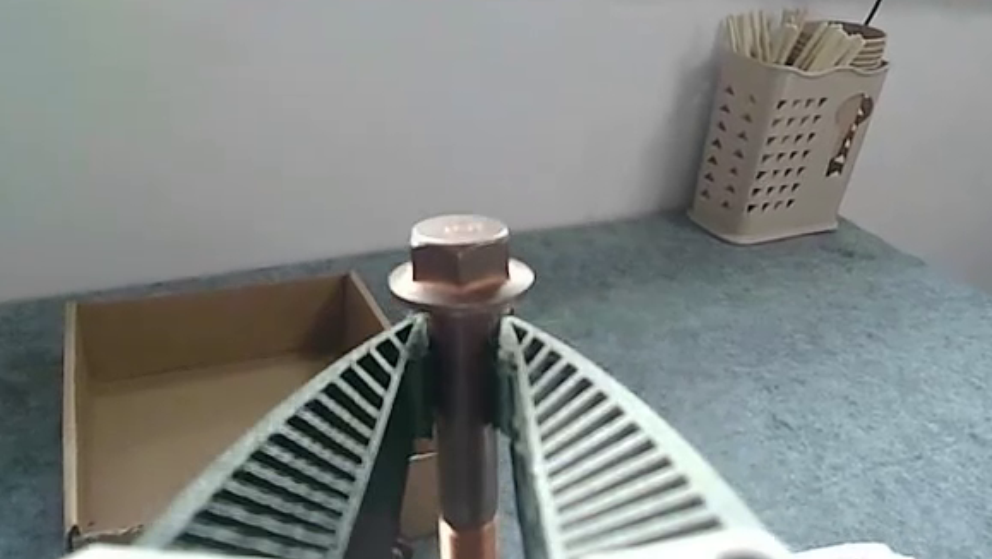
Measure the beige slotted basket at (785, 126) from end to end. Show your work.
True span ≈ 15.2 cm
Opposite edges: (768, 239), (802, 71)
Span in pixels = √((802 - 768)² + (239 - 71)²) = 171 px
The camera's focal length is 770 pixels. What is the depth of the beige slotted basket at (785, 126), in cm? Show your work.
Distance = focal length × true span / span in pixels = 770 × 15.2 / 171 = 68.4 cm
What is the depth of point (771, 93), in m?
0.618
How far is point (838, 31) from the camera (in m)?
0.646
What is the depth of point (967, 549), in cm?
37.8
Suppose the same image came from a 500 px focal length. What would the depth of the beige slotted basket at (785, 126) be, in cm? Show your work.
Distance = focal length × true span / span in pixels = 500 × 15.2 / 171 = 44.4 cm
